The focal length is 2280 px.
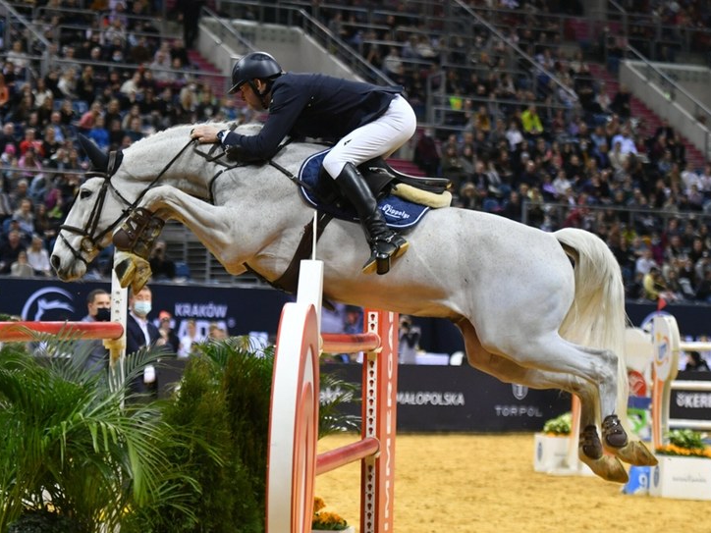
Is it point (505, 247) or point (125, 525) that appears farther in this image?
point (505, 247)

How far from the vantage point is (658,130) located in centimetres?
4586

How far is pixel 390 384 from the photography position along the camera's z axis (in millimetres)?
12124

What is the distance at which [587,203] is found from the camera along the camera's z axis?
39.2 metres

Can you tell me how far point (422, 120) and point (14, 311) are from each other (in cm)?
1747

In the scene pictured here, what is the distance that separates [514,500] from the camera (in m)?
18.7

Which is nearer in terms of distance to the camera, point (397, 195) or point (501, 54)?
point (397, 195)

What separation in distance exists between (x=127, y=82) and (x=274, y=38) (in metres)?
9.90

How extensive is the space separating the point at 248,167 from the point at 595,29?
1656 inches

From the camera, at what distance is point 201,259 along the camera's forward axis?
2941 cm

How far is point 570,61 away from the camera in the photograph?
4930 cm

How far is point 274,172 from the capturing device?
1117 cm

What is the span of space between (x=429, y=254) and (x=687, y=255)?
88.2 feet

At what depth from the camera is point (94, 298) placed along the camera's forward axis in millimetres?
16709

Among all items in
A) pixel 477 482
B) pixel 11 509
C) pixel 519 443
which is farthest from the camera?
pixel 519 443

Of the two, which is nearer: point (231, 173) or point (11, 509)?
point (11, 509)

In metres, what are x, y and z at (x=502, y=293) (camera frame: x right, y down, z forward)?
(0.72, 0.13, 11.19)

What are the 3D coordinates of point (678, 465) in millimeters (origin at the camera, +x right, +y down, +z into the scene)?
(2765, 1709, 19507)

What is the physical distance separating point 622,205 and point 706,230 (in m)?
2.21

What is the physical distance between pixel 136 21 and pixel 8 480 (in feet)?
106

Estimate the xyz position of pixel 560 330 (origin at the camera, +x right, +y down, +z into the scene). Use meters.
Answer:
(1.10, 0.34, 12.22)

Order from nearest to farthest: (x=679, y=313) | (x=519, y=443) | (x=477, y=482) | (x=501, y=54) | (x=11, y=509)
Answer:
(x=11, y=509) < (x=477, y=482) < (x=519, y=443) < (x=679, y=313) < (x=501, y=54)

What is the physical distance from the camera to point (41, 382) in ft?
25.8
